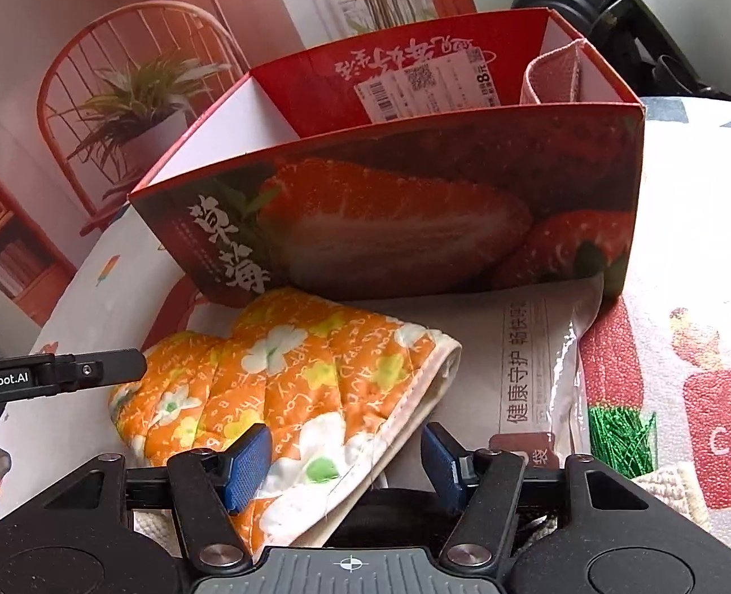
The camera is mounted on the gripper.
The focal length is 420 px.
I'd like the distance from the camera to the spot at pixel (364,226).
9 in
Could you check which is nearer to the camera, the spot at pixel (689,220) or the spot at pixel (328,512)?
The spot at pixel (328,512)
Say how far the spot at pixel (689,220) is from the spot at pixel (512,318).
8 in
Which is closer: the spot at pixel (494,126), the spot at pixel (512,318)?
The spot at pixel (494,126)
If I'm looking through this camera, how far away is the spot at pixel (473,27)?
12 in
